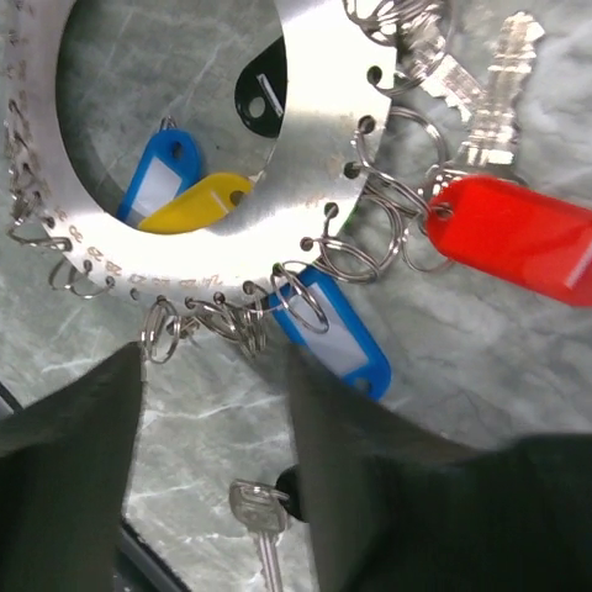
To protect a centred gripper from the red key seen at column 548, row 246, on which side should a bumper pad go, left or right?
Answer:
Right
A gripper sweeps horizontally across the image from the right edge to the left edge. Which does it pass first, the yellow-headed key seen at column 216, row 194 or the red key seen at column 548, row 246?
Answer:
The red key
Which way, left or right, should you tell someone standing behind the camera and facing the same way to turn so the blue key seen at column 169, row 167 is straight ahead?
Answer:
Left
